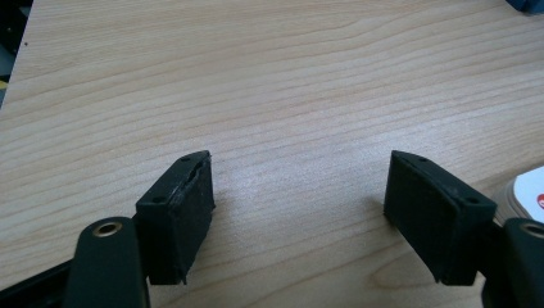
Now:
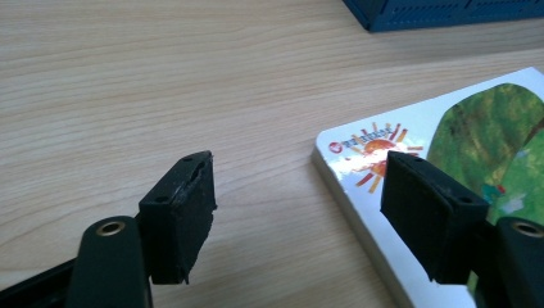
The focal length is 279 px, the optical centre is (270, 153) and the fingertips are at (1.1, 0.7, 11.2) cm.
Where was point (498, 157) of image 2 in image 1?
out of view
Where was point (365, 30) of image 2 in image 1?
[518, 11]
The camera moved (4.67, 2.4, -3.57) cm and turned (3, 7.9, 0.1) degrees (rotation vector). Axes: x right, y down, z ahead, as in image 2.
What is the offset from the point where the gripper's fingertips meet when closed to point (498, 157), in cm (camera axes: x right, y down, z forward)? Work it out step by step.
Match in image 1: out of view, so can't triangulate
Estimated depth ≈ 15.3 cm
Right of the camera ≈ 12.7 cm
Down from the camera ≈ 0.2 cm
From the fingertips = (right, down, depth) − fingertips = (12.7, 0.2, 15.3) − (1.1, 0.7, 11.2) = (11.6, -0.5, 4.1) cm
Between the fingers? no
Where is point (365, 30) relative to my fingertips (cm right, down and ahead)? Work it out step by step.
Match in image 1: (518, 11)
Lens distortion: small
Corrected for the turn = (518, 11) rotated by (-3, -7.9, -0.1) degrees = (452, 42)
Shift in x = 452 − 365 = 87 px
Pixels from centre = 452 − 270 = 182 px
Depth = (focal length × move right − pixels from centre × move ahead) ÷ shift = (279 × 4.67 − 182 × (-3.57)) ÷ 87 = (1302.93 − (-649.74)) ÷ 87 = 1952.67 ÷ 87 = 22.4 cm
Right of the camera = (x − centre x) × depth ÷ focal length = (365 − 270) × 22.4 ÷ 279 = 7.6 cm
Down from the camera = (y − centre y) × depth ÷ focal length = (30 − 153) × 22.4 ÷ 279 = -9.9 cm
From the fingertips = (right, down, depth) − fingertips = (7.6, -9.9, 22.4) − (1.1, 0.7, 11.2) = (6.5, -10.6, 11.2) cm
Between the fingers? no
